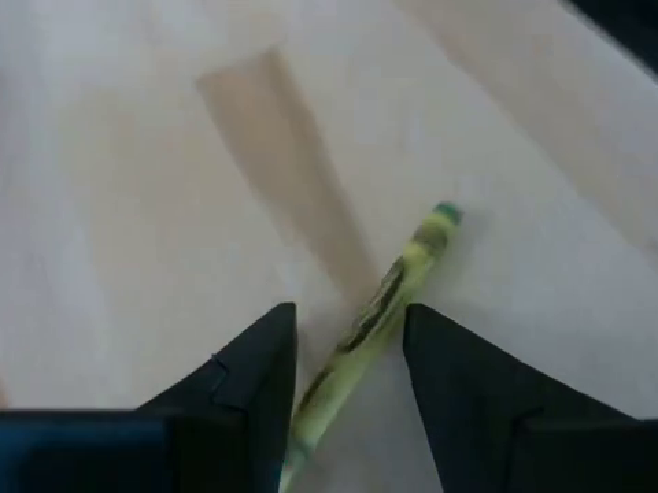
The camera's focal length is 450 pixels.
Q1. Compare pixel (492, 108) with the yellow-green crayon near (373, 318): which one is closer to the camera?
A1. yellow-green crayon near (373, 318)

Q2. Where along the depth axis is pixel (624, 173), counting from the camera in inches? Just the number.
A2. 4.6

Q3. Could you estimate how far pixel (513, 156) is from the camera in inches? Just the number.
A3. 4.7

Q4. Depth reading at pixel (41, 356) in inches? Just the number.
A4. 3.9

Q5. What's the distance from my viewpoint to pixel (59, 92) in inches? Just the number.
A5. 5.2

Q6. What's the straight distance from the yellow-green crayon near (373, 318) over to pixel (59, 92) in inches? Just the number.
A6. 4.6

